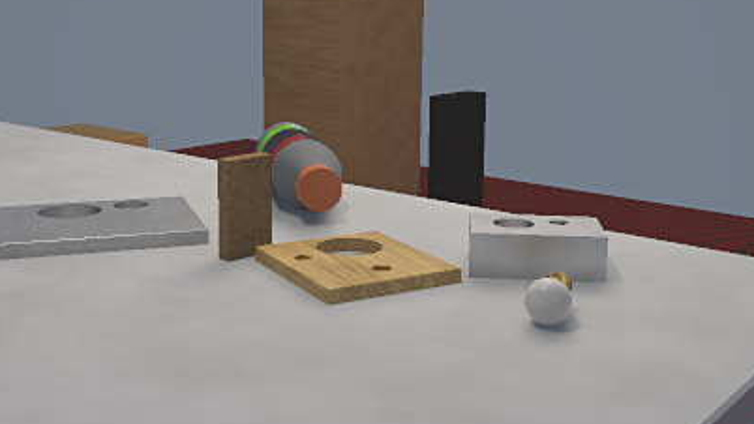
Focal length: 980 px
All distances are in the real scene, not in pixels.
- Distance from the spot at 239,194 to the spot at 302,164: 109 mm
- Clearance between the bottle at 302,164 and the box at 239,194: 58 mm
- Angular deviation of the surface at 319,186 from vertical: 0°
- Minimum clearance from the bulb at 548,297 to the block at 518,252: 43 mm
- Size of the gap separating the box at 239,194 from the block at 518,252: 119 mm
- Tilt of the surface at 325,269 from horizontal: 0°
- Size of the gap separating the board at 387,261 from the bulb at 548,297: 54 mm
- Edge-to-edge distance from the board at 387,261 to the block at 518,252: 10 mm
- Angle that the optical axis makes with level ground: 13°
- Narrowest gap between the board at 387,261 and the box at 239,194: 7 mm
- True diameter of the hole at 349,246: 40 mm
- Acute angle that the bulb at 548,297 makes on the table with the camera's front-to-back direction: 21°
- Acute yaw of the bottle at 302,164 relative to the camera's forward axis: 14°
